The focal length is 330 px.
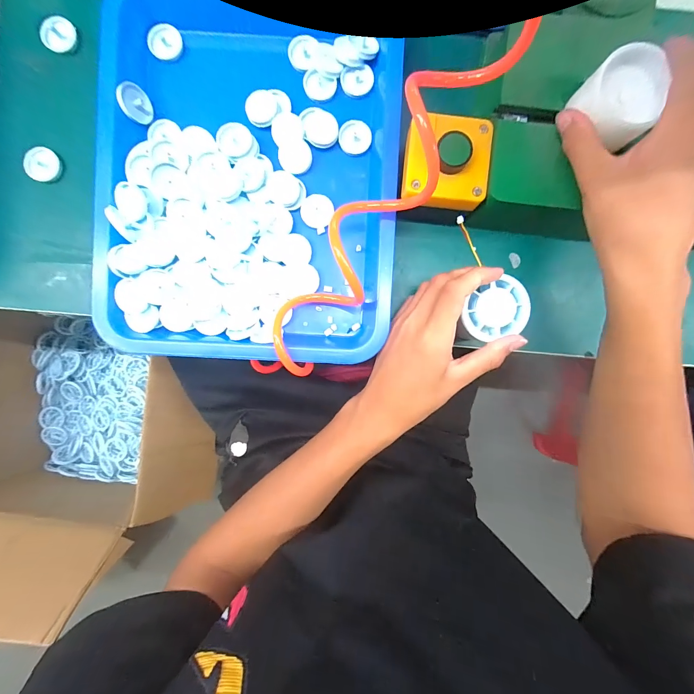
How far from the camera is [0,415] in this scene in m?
0.756

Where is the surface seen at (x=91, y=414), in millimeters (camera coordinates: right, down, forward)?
(-650, 173, 834)

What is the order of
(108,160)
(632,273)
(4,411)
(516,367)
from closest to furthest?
(632,273) < (108,160) < (516,367) < (4,411)

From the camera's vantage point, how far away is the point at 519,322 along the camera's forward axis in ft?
0.892

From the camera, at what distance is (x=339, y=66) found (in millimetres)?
308

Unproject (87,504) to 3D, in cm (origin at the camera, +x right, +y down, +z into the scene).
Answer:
(-79.7, 48.3, 100.7)

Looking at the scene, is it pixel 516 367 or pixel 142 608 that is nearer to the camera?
pixel 142 608

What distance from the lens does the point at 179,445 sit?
70.3 centimetres

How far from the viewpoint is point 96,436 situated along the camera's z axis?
0.834 metres

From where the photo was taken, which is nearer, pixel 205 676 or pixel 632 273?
pixel 205 676

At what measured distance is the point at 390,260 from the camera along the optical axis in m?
0.294

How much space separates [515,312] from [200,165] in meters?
0.307

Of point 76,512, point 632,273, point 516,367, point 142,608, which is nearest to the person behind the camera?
point 632,273

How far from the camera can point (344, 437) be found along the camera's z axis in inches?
11.20

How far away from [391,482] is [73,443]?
91.2 cm

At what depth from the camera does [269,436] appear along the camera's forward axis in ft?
1.598

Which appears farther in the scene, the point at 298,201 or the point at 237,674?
the point at 298,201

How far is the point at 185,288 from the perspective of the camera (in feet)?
0.954

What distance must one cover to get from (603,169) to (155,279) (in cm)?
35.7

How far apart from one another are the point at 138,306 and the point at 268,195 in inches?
6.15

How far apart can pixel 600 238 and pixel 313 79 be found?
0.287 m

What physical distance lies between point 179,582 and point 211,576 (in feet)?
0.097

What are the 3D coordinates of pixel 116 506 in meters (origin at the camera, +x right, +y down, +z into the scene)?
(-0.761, 0.526, 1.082)
